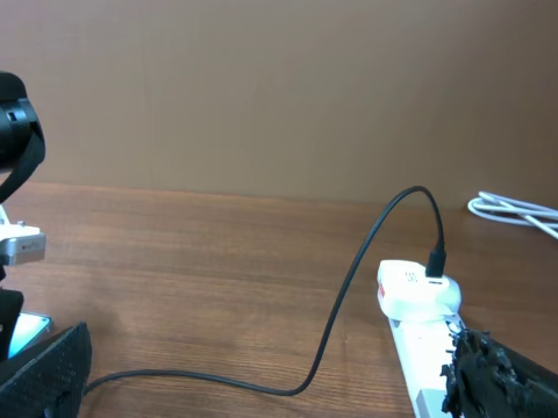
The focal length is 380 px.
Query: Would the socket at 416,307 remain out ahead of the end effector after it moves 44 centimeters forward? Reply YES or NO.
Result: NO
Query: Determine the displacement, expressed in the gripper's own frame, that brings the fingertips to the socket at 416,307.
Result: 4.9 inches to the right / 5.7 inches down / 7.6 inches forward
